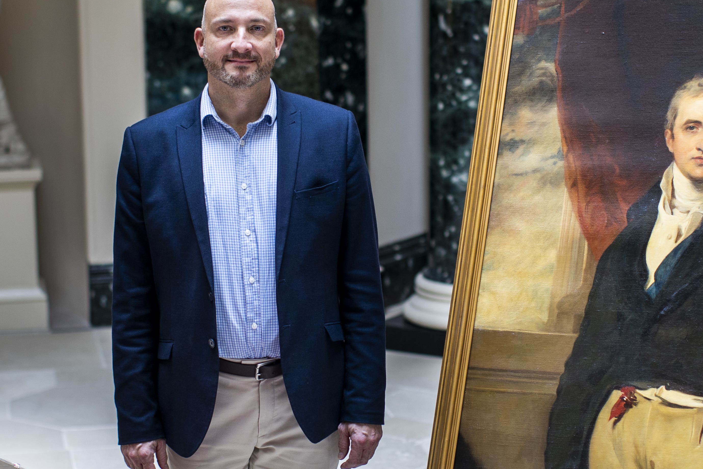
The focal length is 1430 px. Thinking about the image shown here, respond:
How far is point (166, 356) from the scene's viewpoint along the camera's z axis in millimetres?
3022

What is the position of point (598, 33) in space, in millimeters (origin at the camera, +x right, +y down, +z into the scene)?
(492, -401, 2853)

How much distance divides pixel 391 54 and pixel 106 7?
1621 millimetres

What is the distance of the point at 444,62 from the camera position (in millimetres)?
7028

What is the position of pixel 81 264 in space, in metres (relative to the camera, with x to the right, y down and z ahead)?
(-1.56, 0.18, 8.25)

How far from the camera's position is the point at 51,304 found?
8.40m

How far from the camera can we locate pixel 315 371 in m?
3.03

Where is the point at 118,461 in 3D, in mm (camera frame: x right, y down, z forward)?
(-922, 899, 5653)

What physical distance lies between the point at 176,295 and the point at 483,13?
4233 mm

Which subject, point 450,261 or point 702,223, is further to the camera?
point 450,261

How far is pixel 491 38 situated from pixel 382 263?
199 inches

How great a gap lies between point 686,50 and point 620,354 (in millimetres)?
604

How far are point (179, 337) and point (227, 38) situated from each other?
64 cm

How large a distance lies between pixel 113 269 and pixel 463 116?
12.4 ft

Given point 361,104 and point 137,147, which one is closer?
point 137,147

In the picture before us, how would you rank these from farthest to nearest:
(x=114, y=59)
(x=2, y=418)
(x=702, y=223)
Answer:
(x=114, y=59), (x=2, y=418), (x=702, y=223)

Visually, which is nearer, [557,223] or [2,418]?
[557,223]

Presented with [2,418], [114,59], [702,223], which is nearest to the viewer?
[702,223]

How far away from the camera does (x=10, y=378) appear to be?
22.7 ft

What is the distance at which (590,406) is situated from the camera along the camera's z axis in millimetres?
2667

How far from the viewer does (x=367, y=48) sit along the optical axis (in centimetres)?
790

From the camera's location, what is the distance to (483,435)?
8.89 feet

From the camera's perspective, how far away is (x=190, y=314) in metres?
3.00
